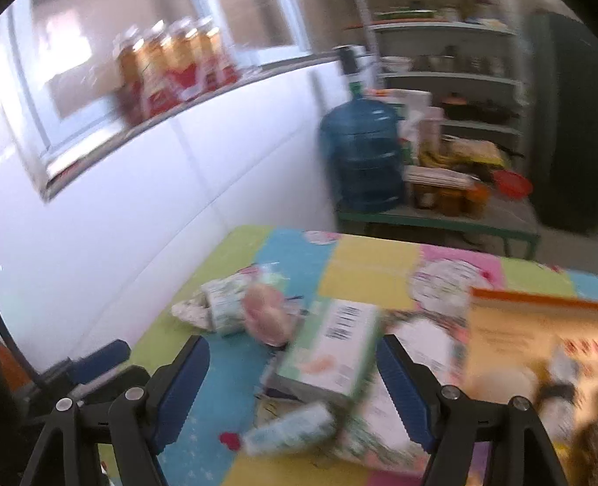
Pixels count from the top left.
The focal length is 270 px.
1. What distance is pixel (162, 381) from the camera at? A rough figure will do.
About 75 mm from the camera.
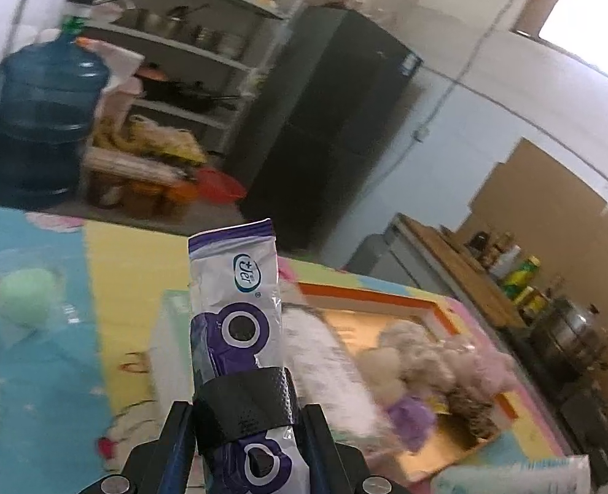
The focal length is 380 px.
2. What distance is pixel (240, 286) from the camera at? A rough figure will do.
About 119 mm from the camera.
